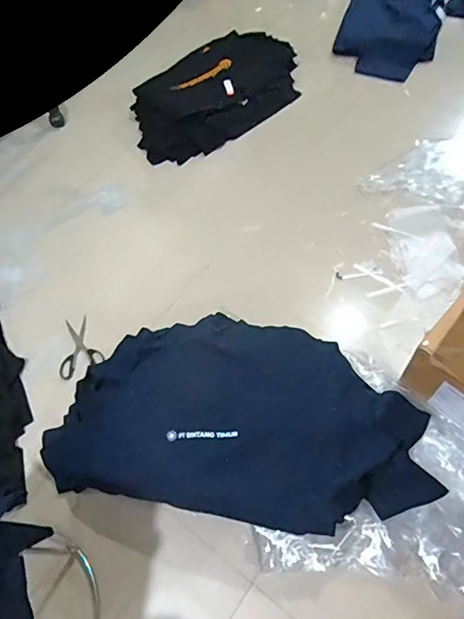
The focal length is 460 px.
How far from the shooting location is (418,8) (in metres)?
1.833

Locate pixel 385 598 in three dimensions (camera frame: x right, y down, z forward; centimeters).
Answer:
(30.5, 57.6, 92.5)

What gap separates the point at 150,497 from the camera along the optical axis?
102.3 cm

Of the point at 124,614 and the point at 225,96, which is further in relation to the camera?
the point at 225,96

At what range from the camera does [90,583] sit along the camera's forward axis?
3.267ft

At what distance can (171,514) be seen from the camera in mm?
1046

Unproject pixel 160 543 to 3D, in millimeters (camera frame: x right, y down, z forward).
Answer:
(-159, 519, 1031)

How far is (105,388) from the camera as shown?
107.1cm

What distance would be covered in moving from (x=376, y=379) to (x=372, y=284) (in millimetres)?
312

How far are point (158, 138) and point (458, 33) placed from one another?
1231 mm

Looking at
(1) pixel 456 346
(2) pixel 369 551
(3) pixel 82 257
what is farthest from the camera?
(3) pixel 82 257

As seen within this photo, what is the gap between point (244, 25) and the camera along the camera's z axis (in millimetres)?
2222

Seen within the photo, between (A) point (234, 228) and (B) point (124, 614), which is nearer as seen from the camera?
(B) point (124, 614)

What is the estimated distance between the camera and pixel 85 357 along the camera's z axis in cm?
127.6

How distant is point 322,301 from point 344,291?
0.071m

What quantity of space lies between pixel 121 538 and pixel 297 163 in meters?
1.442

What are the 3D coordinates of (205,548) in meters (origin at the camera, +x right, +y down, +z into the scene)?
(-0.058, 0.523, 1.014)

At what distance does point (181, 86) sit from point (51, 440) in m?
1.314

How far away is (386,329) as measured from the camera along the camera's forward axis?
4.004 feet

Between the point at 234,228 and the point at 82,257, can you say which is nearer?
the point at 82,257

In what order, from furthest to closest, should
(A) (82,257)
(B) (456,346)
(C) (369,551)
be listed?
(A) (82,257) → (C) (369,551) → (B) (456,346)

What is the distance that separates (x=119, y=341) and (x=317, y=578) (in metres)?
0.765

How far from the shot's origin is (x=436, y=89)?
1.887 meters
